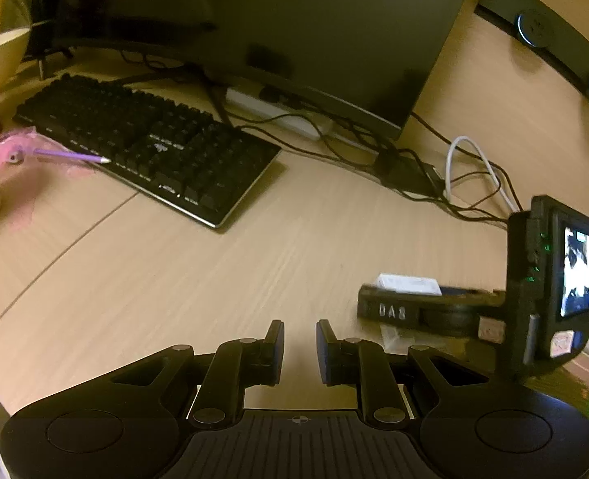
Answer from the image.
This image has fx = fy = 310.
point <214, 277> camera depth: 10.2 in
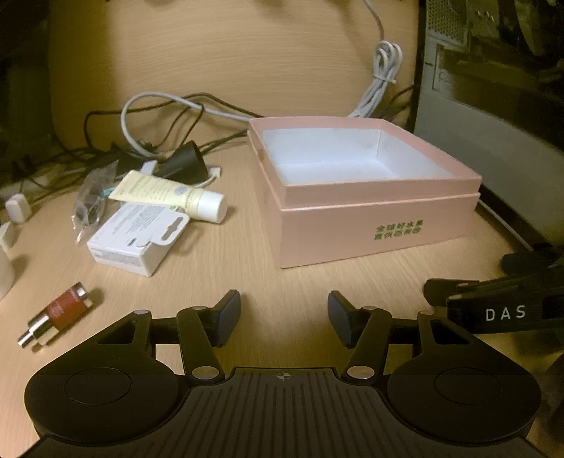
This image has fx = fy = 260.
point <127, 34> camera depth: 11.0 in
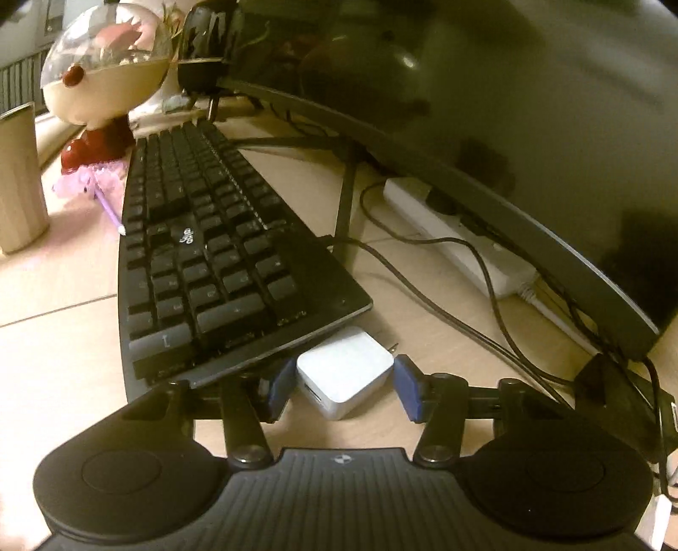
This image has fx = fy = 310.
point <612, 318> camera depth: 3.8 in
